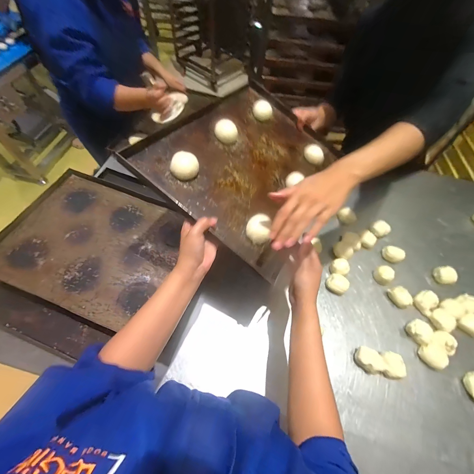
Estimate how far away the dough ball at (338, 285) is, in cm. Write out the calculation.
Edges: (326, 278), (348, 289)
True size ≈ 7.2 cm
Apparent size = √((348 - 326)² + (289 - 278)²) = 25 px
Focal length ≈ 230 px
Depth = focal length × true size / apparent size = 230 × 7.2 / 25 = 66.2 cm
